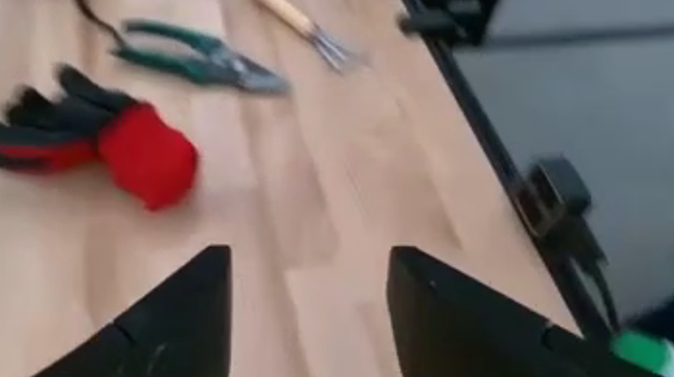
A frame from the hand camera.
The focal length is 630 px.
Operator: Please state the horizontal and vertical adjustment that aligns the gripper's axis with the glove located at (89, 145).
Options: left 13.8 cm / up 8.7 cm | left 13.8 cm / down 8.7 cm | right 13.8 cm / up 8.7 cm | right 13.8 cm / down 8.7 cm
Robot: left 13.8 cm / down 8.7 cm
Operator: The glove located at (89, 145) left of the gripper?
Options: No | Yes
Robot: Yes
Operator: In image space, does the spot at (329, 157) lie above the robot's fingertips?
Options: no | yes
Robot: yes
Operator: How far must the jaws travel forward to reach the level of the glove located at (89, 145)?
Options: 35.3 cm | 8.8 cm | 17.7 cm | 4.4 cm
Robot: 35.3 cm
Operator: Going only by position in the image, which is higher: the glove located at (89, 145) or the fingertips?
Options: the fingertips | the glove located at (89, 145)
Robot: the glove located at (89, 145)
